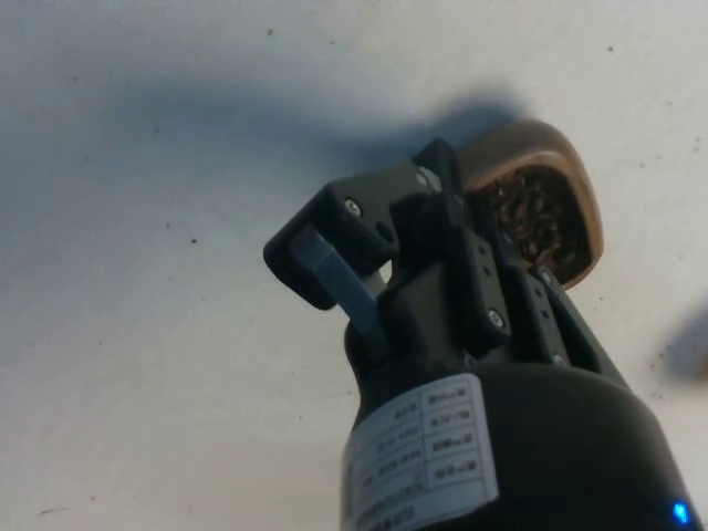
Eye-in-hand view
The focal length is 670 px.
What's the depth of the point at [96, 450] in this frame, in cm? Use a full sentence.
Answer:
The point at [96, 450] appears at a camera distance of 36 cm.
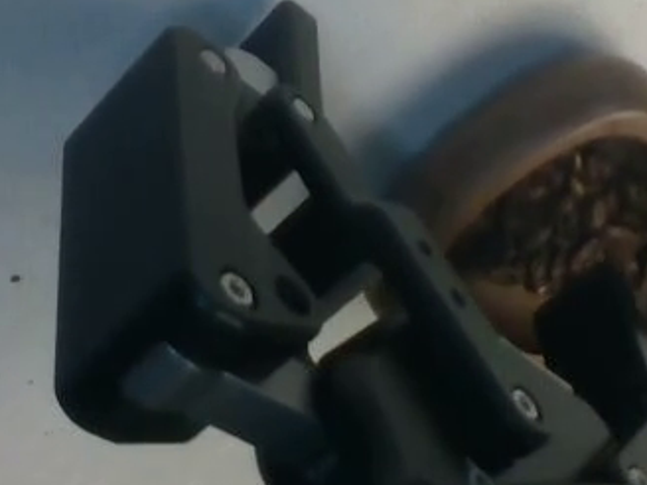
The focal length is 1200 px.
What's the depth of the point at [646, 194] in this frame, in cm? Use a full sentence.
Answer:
The point at [646, 194] appears at a camera distance of 28 cm.
